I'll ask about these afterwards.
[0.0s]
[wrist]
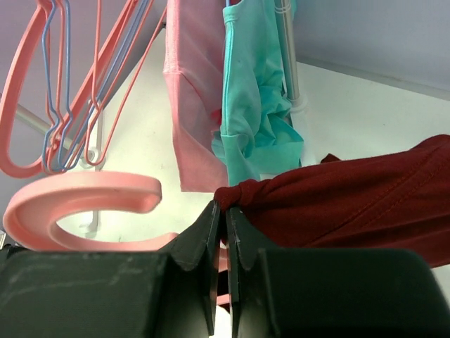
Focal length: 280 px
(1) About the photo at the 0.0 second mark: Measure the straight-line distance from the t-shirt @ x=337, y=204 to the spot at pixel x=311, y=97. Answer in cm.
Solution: Around 48.9 cm.
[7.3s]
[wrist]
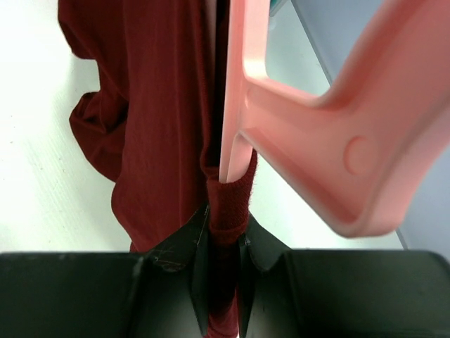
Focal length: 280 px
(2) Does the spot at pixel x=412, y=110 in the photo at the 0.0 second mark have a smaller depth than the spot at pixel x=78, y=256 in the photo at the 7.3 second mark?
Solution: No.
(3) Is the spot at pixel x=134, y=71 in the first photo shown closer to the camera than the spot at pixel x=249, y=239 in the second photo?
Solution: No.
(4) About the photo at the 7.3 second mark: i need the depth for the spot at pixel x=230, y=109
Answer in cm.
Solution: Around 8.9 cm.
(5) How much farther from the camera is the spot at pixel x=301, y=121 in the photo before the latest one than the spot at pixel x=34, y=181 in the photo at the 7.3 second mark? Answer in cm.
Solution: 20.7 cm.
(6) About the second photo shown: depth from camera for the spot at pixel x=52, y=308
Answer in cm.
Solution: Around 3.0 cm.
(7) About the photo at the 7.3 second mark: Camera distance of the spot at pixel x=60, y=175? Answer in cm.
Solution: Around 37.8 cm.
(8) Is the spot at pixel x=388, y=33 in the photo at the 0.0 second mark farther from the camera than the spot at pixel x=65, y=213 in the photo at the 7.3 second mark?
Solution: Yes.
